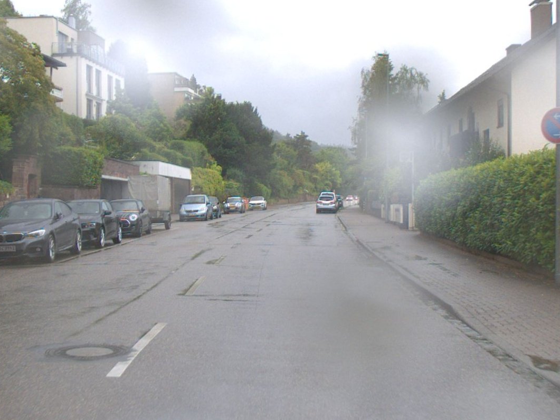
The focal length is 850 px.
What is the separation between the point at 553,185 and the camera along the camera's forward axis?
587 inches

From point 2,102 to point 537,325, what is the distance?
29182mm

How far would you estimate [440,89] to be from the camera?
6945 cm

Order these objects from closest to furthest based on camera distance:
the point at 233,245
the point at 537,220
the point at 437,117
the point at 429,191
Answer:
the point at 537,220, the point at 233,245, the point at 429,191, the point at 437,117

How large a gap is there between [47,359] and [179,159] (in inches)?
2452

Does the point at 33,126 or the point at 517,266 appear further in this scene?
the point at 33,126

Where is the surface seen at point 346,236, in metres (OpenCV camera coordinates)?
(2.34, 0.86, 29.94)

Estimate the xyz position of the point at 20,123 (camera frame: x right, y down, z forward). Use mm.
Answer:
(-10854, -3445, 35530)

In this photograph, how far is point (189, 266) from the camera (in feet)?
58.7

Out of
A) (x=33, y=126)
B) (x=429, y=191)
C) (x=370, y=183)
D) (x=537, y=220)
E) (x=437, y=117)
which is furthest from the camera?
(x=370, y=183)

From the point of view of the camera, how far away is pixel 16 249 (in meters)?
19.6

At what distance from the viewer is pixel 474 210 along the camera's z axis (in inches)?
847

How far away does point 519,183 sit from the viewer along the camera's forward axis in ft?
54.9

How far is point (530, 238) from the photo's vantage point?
16.3 meters

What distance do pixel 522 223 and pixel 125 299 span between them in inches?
320

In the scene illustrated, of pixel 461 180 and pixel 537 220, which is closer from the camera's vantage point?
pixel 537 220

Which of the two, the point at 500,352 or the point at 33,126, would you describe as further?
the point at 33,126

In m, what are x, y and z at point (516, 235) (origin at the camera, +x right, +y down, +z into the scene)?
(4.66, 0.48, 16.85)

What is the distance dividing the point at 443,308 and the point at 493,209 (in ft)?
26.6

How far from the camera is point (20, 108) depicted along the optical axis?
35.8 meters

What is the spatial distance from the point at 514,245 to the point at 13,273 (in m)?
11.2

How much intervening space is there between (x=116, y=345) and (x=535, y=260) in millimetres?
10579

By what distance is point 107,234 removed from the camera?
86.0ft
